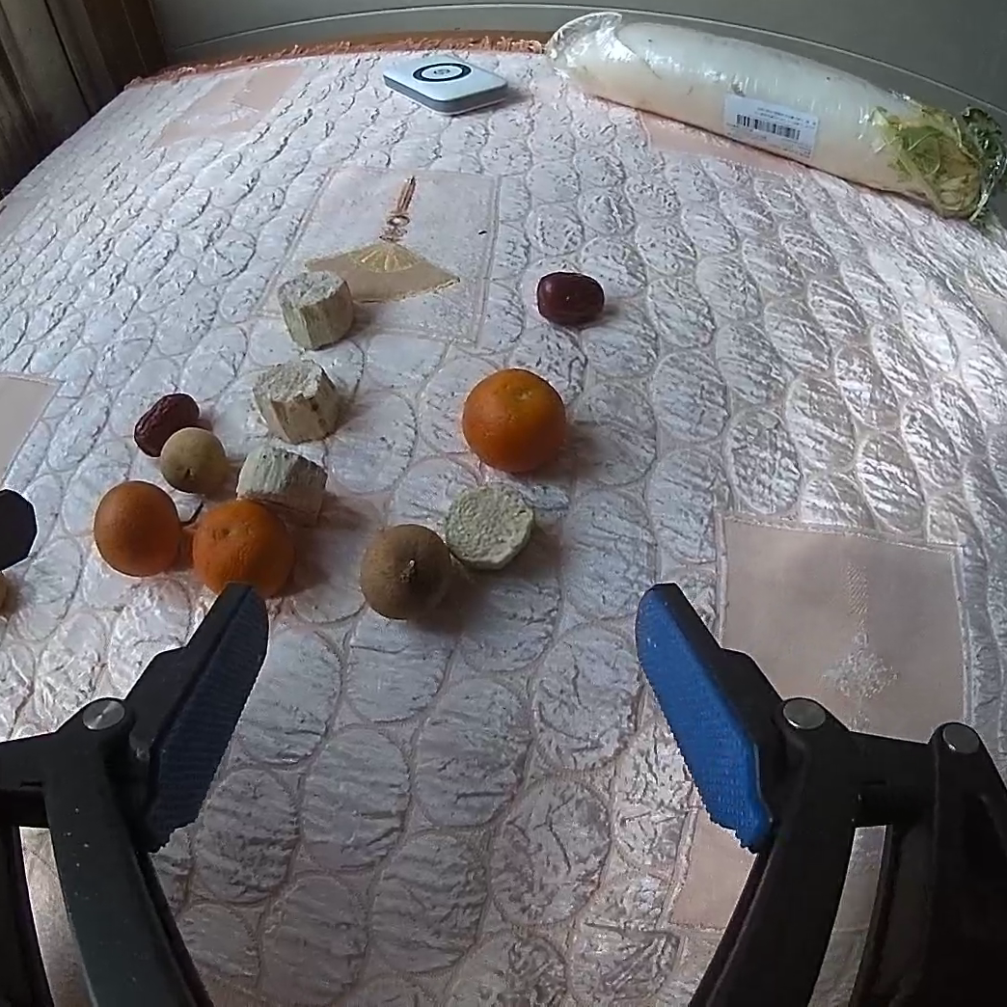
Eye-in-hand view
**If something were placed exactly halfway between the wrapped white radish near (775, 101) and the round pale slice near (488, 528), would it appear to the left of the wrapped white radish near (775, 101)?**
Yes

**If a flash went off at the camera, which object would its light reach last, the round pale slice near (488, 528) or the wrapped white radish near (775, 101)?**
The wrapped white radish

**Which way should I push the round pale slice near (488, 528) to get it farther from the wrapped white radish near (775, 101): left or right, from the camera's view?**
Left

